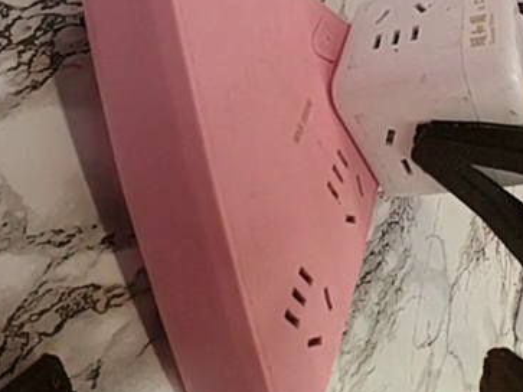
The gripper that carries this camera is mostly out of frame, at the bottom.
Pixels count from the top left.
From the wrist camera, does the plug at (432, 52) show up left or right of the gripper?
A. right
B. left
A

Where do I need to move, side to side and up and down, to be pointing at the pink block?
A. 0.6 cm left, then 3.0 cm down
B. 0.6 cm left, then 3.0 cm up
B

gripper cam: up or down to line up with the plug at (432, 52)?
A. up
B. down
A

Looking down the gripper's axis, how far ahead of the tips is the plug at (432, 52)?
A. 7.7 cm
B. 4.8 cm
A

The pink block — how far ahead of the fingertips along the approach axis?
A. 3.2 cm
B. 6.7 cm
A

